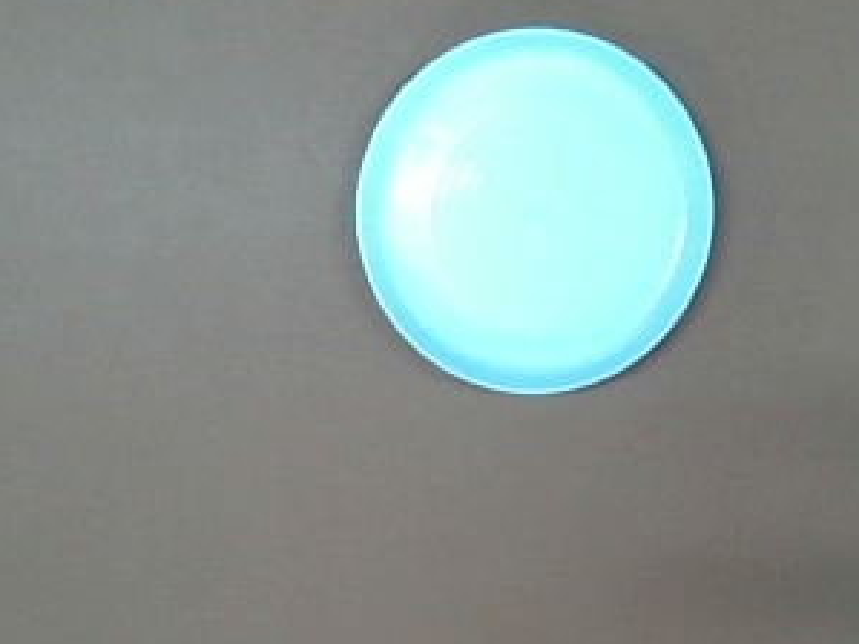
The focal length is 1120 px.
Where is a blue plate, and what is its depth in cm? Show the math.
Pixel: (535, 176)
Edge pixels: (535, 30), (535, 392)
Size in pixels = 392 - 30 = 362 px
Actual size ≈ 18.3 cm
Depth = focal length · actual size / size in pixels = 1120 · 18.3 / 362 = 56.6 cm
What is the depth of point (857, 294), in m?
0.586
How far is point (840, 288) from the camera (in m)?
0.586
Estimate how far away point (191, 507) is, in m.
0.633
